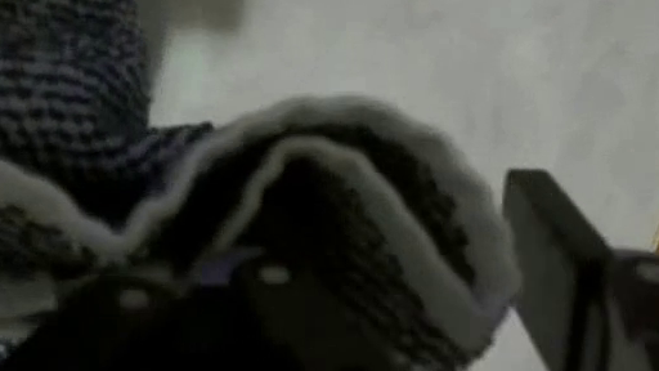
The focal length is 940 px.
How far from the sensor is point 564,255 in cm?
14.7

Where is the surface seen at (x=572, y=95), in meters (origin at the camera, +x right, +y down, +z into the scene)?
(0.095, -0.036, 0.383)

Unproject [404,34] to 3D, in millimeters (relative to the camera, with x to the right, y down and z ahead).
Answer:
(24, -49, 307)

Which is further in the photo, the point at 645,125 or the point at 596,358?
the point at 645,125

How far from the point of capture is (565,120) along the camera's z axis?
384mm

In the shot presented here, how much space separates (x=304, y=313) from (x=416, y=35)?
0.207m

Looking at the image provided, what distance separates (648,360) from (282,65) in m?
0.181

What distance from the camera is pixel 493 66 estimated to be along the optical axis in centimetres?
34.4

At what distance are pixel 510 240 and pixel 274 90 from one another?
0.126 m

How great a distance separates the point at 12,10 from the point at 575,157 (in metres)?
0.289

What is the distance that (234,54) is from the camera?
260 millimetres

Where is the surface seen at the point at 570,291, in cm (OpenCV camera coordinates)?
(3.5, 1.5, 14.5)

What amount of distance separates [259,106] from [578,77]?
0.164 m

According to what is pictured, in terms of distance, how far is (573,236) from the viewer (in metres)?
0.147

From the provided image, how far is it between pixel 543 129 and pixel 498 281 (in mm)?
223

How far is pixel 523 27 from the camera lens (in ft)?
1.151

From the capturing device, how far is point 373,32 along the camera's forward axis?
29.6 cm

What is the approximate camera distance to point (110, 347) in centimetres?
10.8

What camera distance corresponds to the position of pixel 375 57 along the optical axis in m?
0.300
